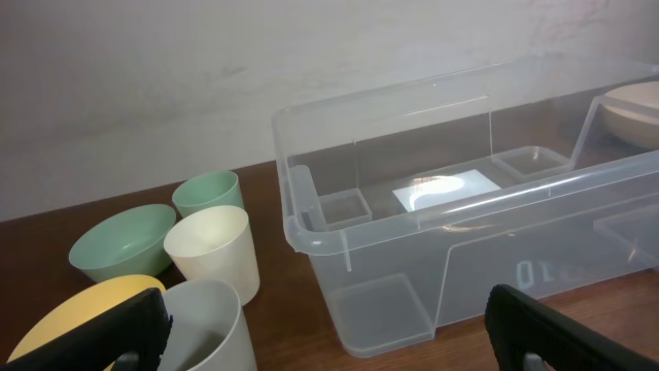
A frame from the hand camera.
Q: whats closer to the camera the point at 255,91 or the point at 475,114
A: The point at 475,114.
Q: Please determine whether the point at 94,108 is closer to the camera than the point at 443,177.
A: No.
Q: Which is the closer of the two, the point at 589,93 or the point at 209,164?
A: The point at 589,93.
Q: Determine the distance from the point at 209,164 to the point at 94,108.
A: ~19.8 cm.
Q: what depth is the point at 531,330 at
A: ~7.5 cm.
